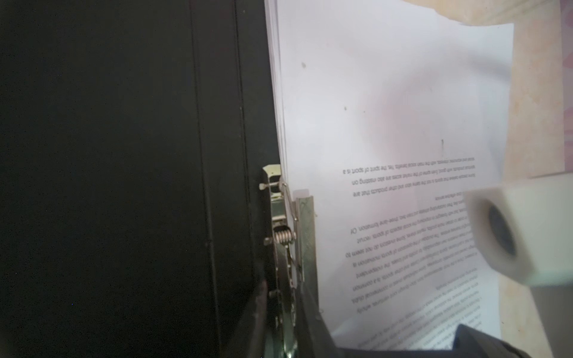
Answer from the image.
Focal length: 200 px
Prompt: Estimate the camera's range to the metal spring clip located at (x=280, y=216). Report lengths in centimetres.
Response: 8.8

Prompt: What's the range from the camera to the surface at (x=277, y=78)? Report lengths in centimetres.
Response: 9.1

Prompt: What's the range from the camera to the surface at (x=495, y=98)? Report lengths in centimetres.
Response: 18.9

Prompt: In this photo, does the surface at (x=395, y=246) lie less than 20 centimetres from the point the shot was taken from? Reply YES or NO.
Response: YES

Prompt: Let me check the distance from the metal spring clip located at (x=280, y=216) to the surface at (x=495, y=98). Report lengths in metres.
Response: 0.242

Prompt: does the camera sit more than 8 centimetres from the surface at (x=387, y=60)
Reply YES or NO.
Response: YES

